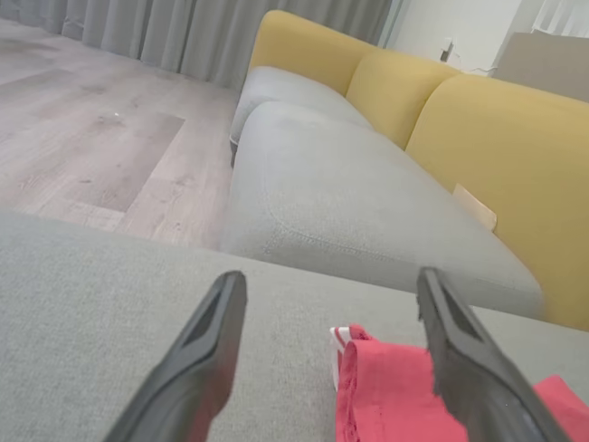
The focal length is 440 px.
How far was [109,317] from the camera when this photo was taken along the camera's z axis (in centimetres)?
31.5

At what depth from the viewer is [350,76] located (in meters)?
2.820

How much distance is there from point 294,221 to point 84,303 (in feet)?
1.330

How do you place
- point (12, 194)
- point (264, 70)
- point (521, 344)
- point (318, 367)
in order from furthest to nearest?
1. point (264, 70)
2. point (12, 194)
3. point (521, 344)
4. point (318, 367)

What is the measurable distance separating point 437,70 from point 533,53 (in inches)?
13.93

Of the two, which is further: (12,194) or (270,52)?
(270,52)

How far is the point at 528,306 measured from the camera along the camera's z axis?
75.7cm

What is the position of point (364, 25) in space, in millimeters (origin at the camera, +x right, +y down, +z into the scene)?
(565, -1570, 3602)

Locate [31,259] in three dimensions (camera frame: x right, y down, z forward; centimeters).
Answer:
(-20.7, 3.1, 35.9)

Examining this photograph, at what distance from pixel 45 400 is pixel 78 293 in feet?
0.344

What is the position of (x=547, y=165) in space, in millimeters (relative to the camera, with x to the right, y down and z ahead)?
(557, -124, 936)

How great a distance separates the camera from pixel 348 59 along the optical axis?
2.792m

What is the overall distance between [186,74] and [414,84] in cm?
237.4

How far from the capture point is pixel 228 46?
3.583 meters

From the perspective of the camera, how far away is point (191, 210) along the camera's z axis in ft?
4.620

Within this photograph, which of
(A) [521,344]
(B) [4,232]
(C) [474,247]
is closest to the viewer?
(B) [4,232]

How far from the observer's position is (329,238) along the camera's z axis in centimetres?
68.0

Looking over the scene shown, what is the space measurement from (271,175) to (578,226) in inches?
23.51

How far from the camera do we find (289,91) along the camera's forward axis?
1.931m

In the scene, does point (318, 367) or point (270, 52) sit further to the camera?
point (270, 52)

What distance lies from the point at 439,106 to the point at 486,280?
0.977 meters

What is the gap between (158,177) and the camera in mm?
1562

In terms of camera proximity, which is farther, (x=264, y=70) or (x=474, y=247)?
(x=264, y=70)
